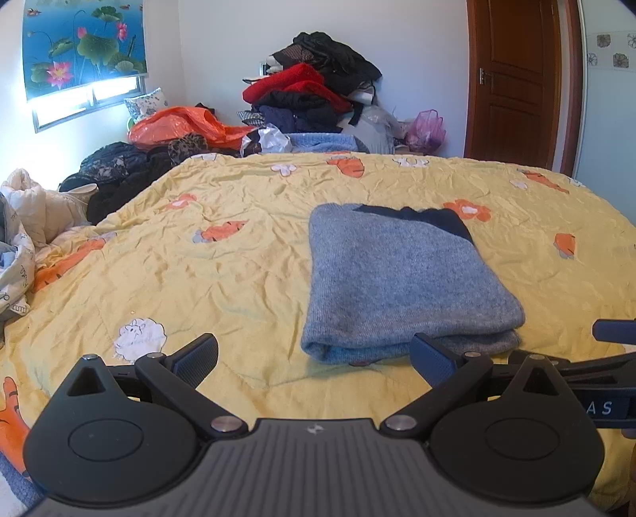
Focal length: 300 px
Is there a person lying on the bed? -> No, there is no person lying on the bed.
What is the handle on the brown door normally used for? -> It is normally used for opening and closing the door.
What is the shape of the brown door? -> The door is rectangular.
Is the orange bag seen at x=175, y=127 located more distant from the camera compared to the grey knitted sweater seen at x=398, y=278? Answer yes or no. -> Yes.
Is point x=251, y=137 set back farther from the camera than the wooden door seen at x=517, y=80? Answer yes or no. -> No.
